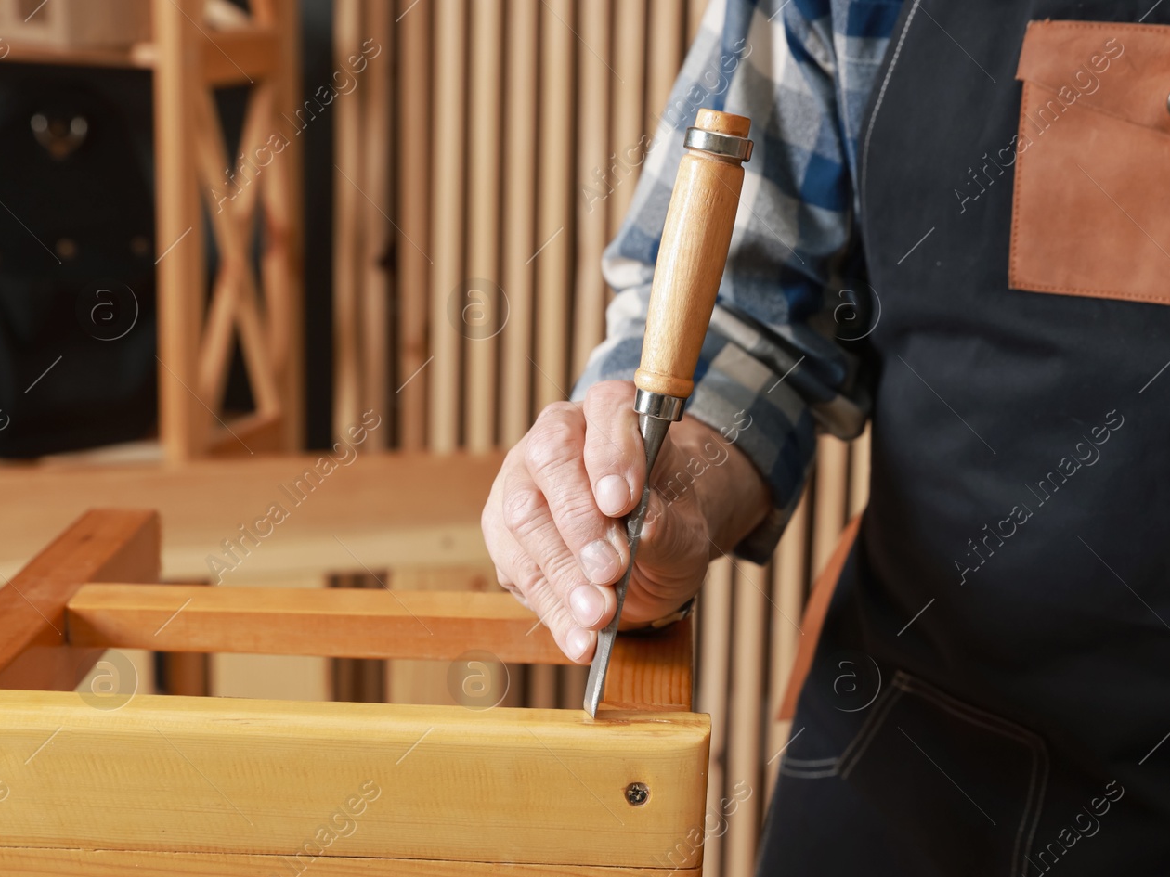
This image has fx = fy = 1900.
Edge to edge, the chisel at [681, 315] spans 2.5 centimeters.
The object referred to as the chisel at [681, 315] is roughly 25.4 centimeters long.
